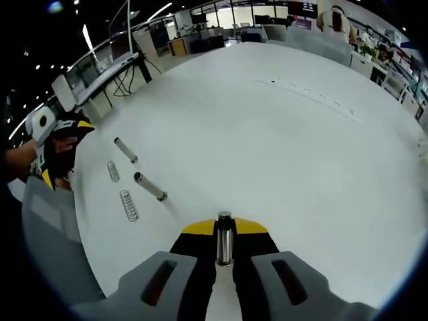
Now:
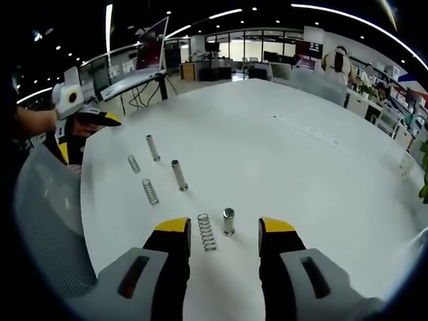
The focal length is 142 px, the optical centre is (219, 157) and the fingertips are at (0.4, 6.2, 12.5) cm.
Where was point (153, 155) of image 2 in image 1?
[129, 157]
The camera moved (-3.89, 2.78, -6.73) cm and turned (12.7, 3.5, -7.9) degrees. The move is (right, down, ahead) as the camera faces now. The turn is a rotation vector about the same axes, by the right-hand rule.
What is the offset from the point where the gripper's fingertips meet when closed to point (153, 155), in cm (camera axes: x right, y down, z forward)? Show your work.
In image 1: (129, 157)
Lens distortion: too large to triangulate
Estimated depth ~ 27.5 cm
Right of the camera ~ -13.9 cm
Down from the camera ~ -0.5 cm
Offset = (right, down, depth) - fingertips = (-13.9, -0.5, 27.5) - (0.4, 6.2, 12.5) = (-14.3, -6.7, 15.0) cm
Between the fingers? no
